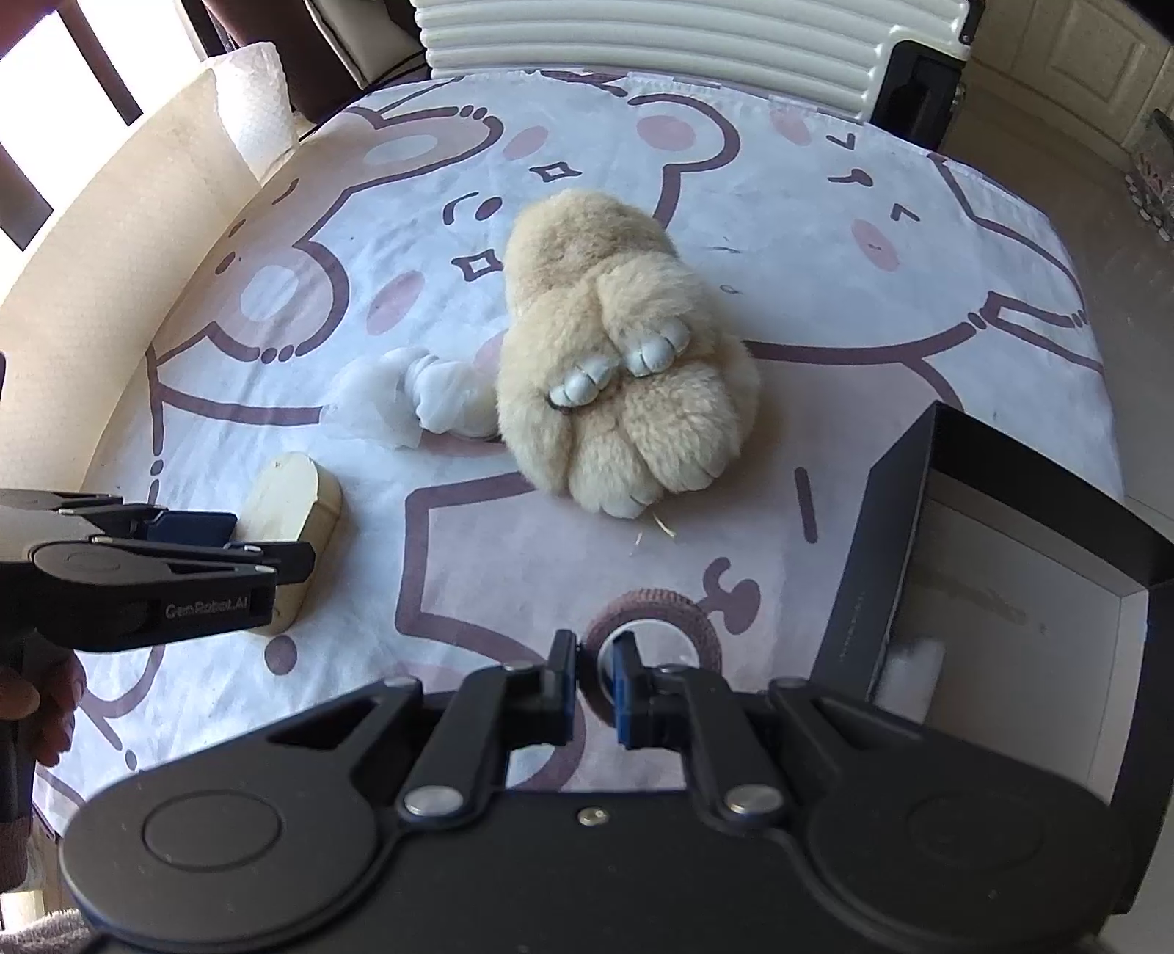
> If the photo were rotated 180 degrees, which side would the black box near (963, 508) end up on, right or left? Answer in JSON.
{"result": "left"}
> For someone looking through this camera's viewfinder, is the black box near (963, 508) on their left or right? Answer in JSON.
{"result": "right"}
